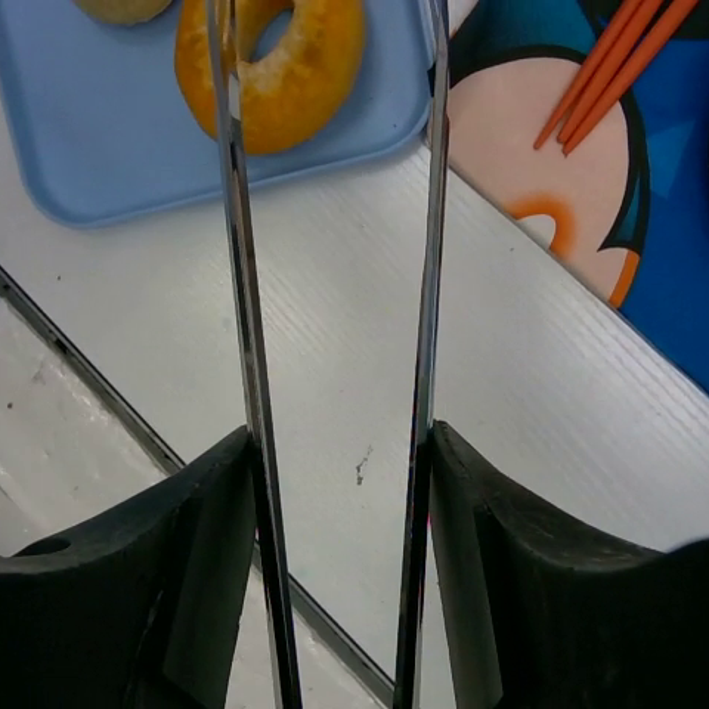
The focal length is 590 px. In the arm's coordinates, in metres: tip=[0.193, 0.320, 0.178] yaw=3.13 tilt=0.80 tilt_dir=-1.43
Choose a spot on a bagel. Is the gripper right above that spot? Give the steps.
Bagel: at (294, 89)
Where the gripper would land: (400, 371)
Offset right in the image ≈ -0.041 m
Offset up in the image ≈ 0.127 m
Image right, in the arm's axes = (cos(yaw), sin(yaw)) = (cos(3.13), sin(3.13)) = (-1.000, 0.012)
Image up, in the arm's axes = (-sin(yaw), cos(yaw)) = (-0.012, -1.000)
Move = offset right * image right + offset up * image up = -0.041 * (-1.000, 0.012) + 0.127 * (-0.012, -1.000) = (0.039, -0.127) m
Target = tip + move = (0.193, 0.320) + (0.039, -0.127) = (0.232, 0.193) m
Distance to move = sqrt(0.039^2 + (-0.127)^2) = 0.133 m
Lined up (within 0.02 m)? 0.133 >= 0.02, so no
